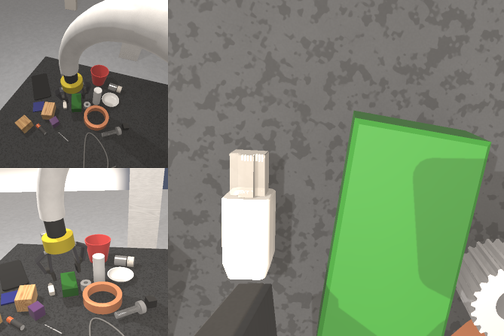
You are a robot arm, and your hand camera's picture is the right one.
hand lateral shift for the block at (400, 227) (meters): 0.003 right
hand move to the plug at (248, 217) (meters): 0.047 left, then 0.015 up, then 0.031 forward
end effector approach offset of the block at (400, 227) (meters): 0.021
